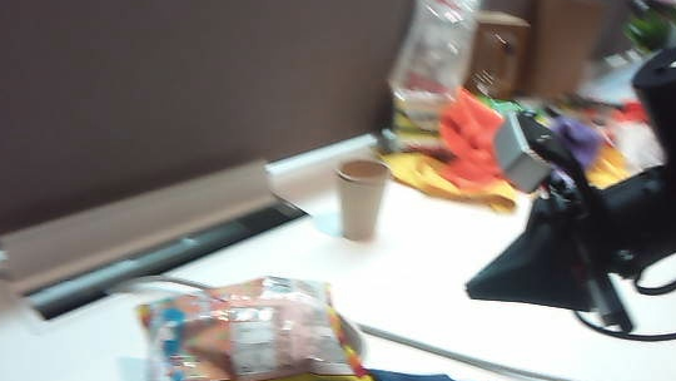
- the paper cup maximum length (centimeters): 11.1
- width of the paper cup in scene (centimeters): 5.4
